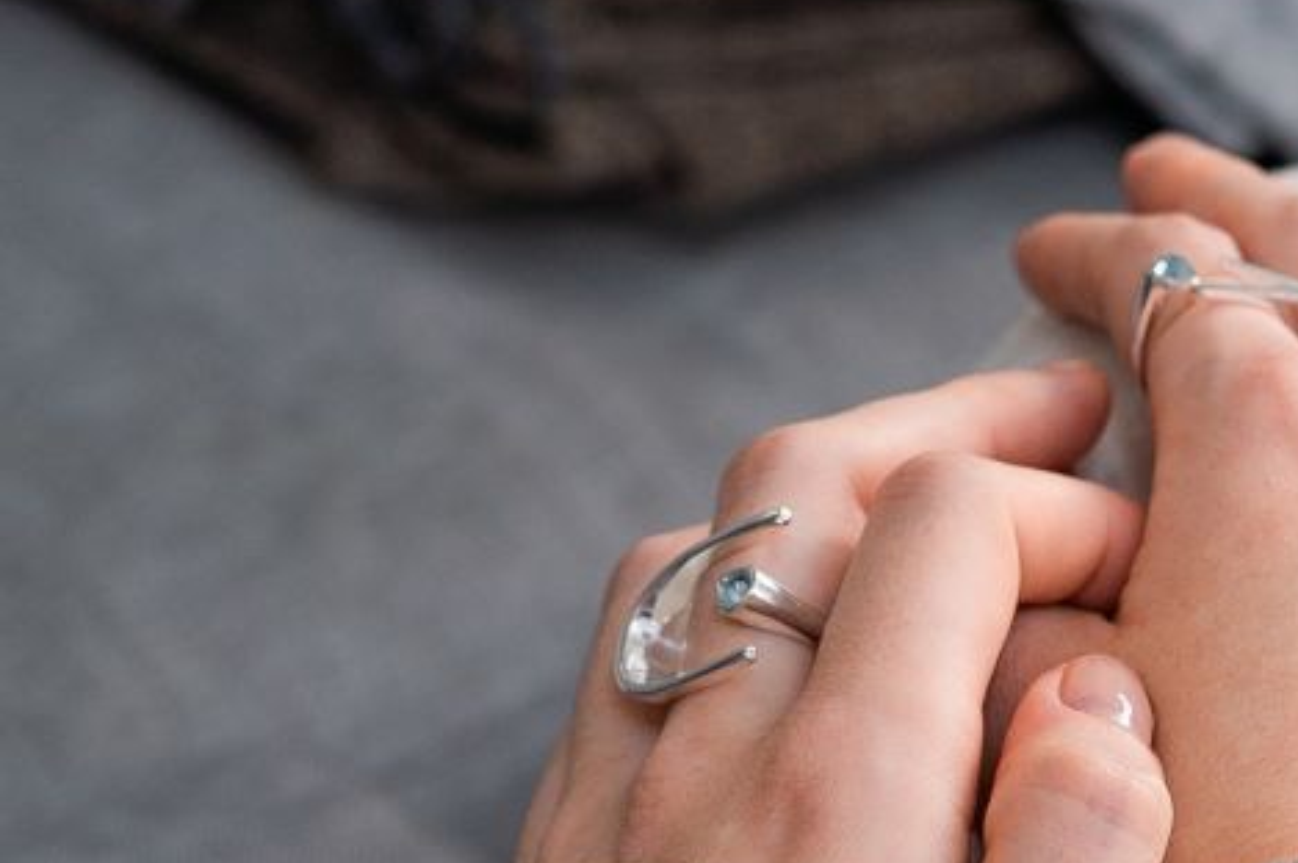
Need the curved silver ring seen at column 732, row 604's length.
0.033 m
